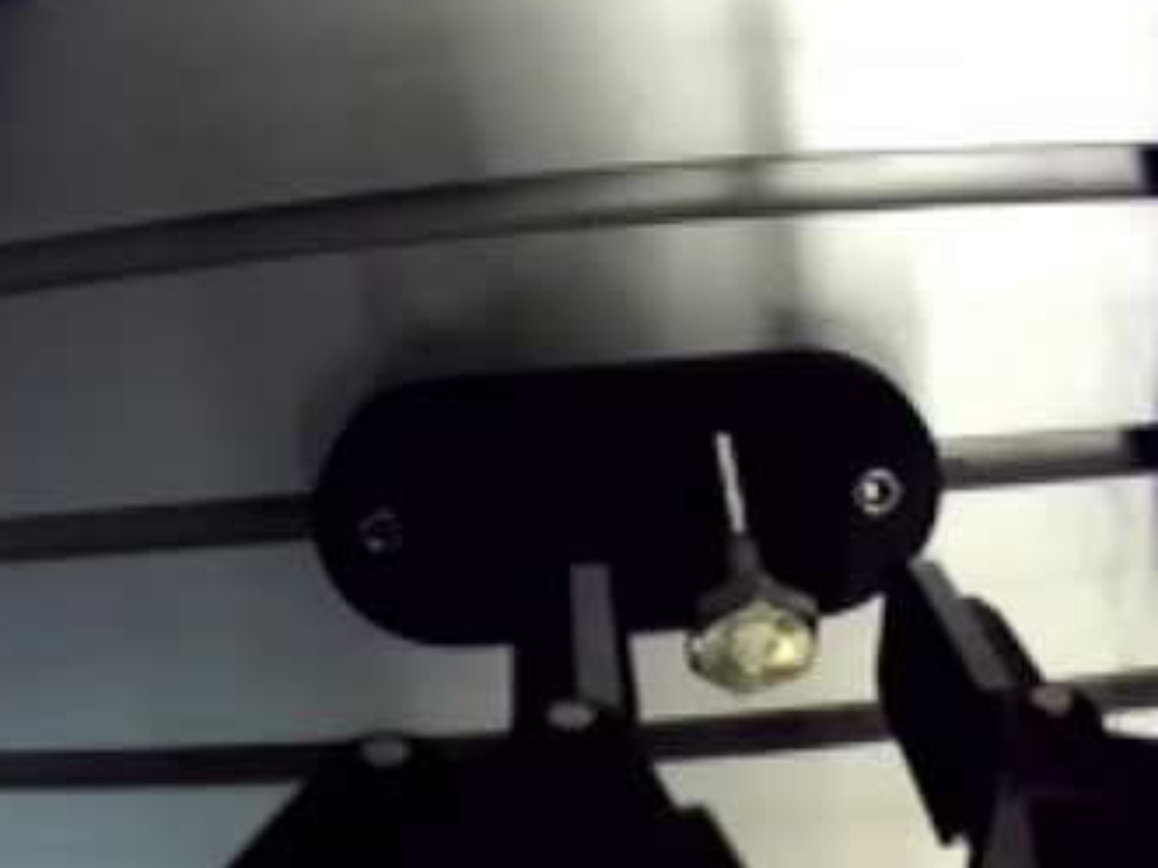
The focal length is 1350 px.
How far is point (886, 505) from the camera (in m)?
0.22
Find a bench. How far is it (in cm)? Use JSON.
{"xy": [442, 271], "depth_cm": 21.6}
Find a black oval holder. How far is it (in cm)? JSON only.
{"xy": [477, 481], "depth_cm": 21.7}
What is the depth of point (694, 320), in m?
0.22
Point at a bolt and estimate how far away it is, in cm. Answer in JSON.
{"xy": [750, 652], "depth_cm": 18.0}
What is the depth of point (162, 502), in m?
0.23
